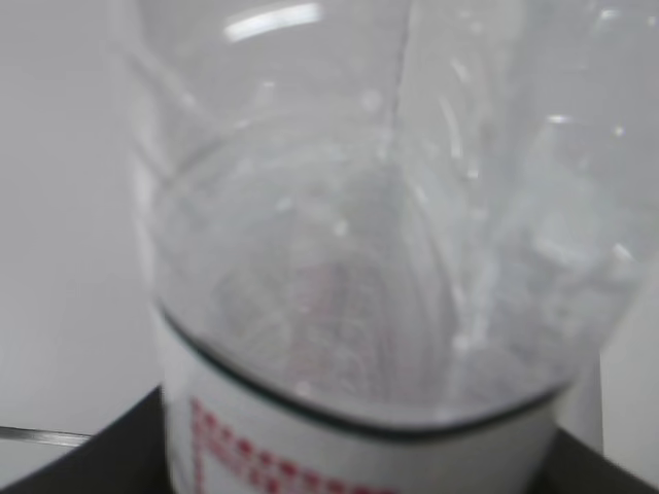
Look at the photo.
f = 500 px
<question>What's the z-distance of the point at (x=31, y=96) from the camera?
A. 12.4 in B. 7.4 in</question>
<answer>A</answer>
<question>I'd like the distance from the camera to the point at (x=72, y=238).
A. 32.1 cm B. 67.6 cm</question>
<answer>A</answer>
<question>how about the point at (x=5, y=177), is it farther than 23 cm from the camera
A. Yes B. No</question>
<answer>A</answer>
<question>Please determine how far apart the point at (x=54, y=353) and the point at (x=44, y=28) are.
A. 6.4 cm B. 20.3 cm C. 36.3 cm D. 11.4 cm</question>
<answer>B</answer>
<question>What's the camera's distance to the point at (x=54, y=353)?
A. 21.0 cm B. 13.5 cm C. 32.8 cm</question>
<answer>C</answer>
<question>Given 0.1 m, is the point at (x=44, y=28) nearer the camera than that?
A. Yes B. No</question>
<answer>B</answer>
